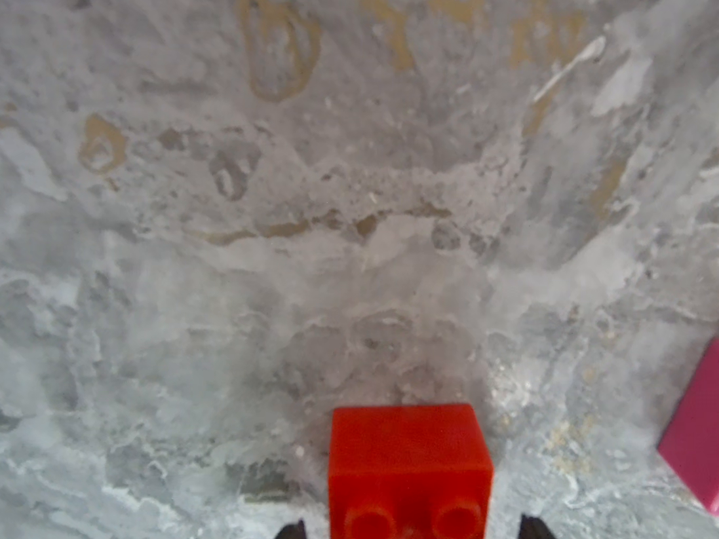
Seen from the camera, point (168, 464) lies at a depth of 9.9 cm.
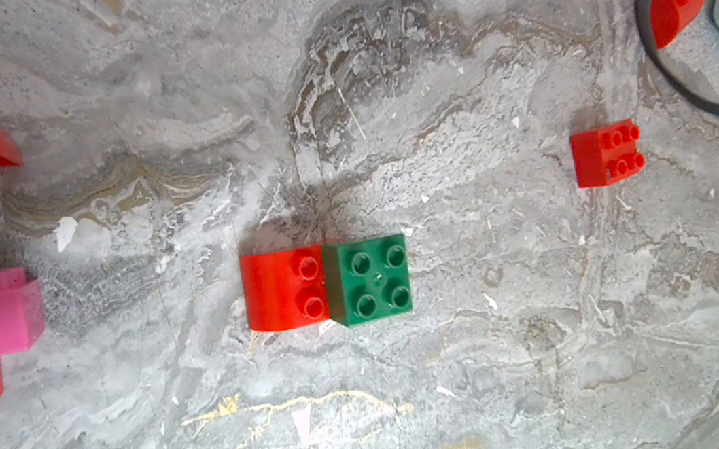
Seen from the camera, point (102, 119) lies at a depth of 17.6 cm.
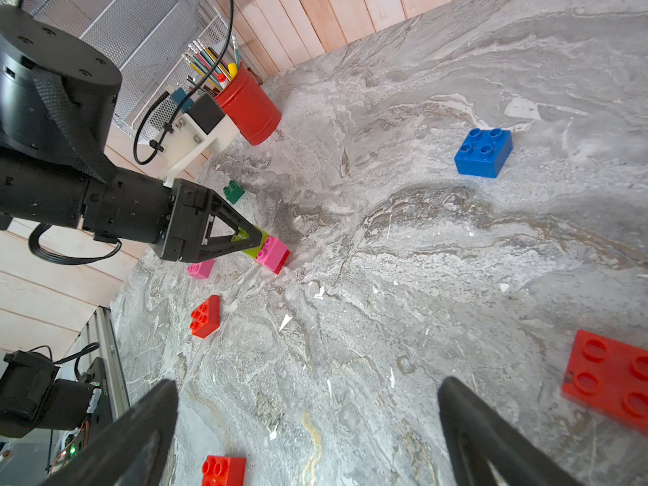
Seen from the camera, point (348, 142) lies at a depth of 39.0 cm.
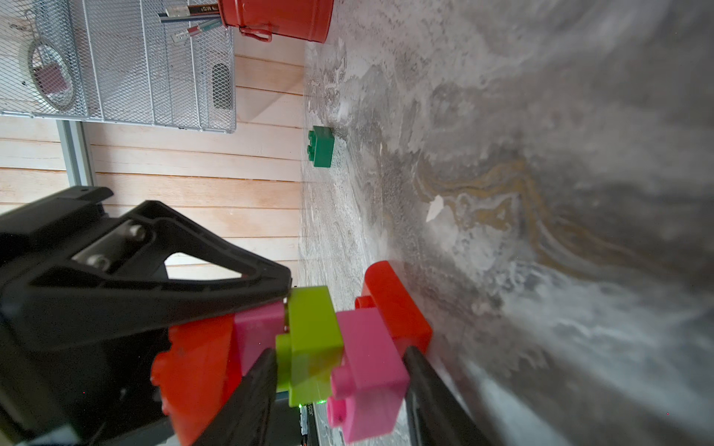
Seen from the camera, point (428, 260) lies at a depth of 10.6 cm.
